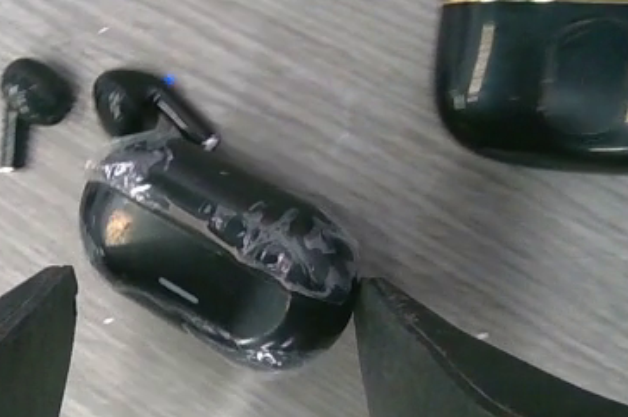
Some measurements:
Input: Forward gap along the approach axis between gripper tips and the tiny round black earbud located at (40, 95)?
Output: 5 cm
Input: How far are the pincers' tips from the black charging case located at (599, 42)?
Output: 9 cm
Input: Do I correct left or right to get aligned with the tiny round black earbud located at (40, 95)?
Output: left
